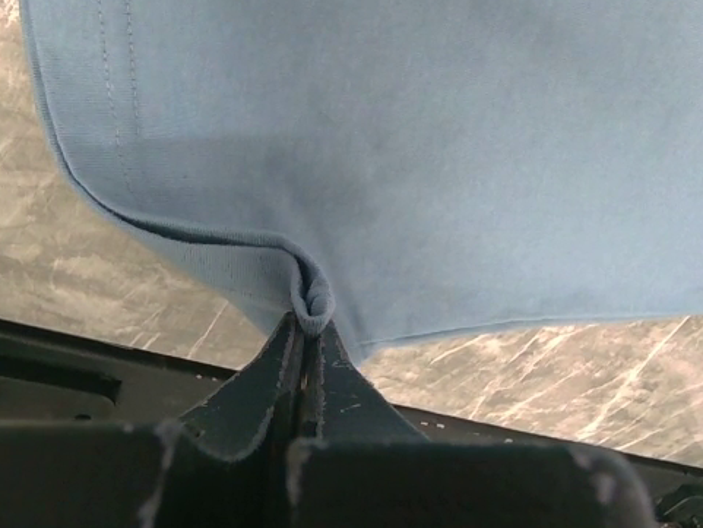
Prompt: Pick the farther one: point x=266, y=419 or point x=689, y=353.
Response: Comparing point x=689, y=353 and point x=266, y=419, the more distant object is point x=689, y=353.

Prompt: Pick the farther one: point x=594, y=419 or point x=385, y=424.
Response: Comparing point x=385, y=424 and point x=594, y=419, the more distant object is point x=594, y=419.

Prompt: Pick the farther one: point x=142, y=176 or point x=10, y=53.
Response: Comparing point x=10, y=53 and point x=142, y=176, the more distant object is point x=142, y=176.

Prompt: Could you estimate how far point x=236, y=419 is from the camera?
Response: The camera sees point x=236, y=419 at a depth of 80 mm.

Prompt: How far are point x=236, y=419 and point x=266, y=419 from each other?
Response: The direct distance between point x=236, y=419 and point x=266, y=419 works out to 4 mm.

